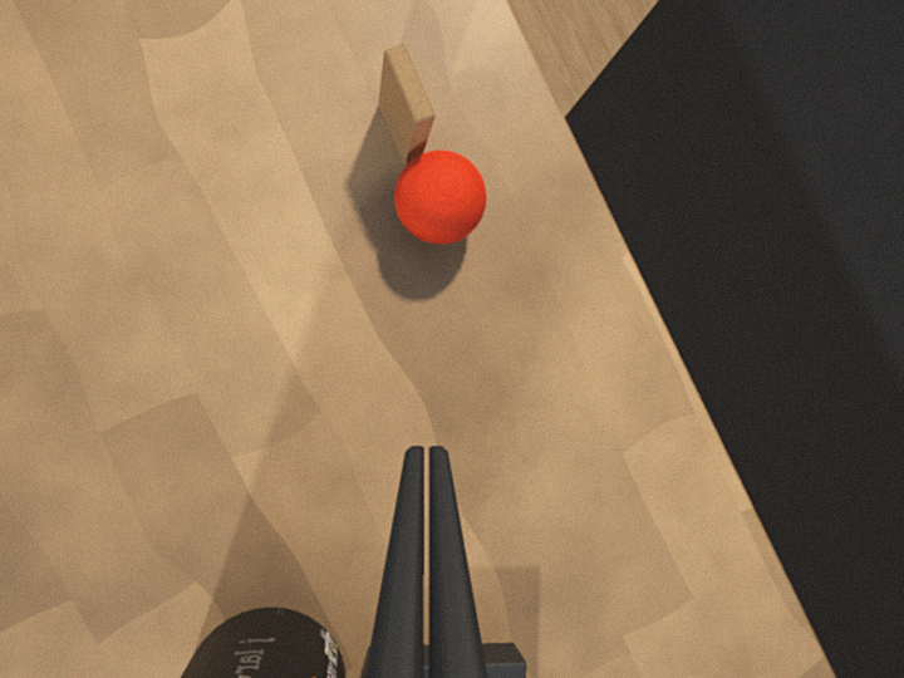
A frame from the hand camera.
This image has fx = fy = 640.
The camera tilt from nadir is 10°.
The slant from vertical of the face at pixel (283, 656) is 0°.
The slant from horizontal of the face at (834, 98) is 90°.
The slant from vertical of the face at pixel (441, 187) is 81°.
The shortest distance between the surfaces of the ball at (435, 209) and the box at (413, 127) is 0.4 centimetres.
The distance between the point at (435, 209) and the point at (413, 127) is 3.3 centimetres.
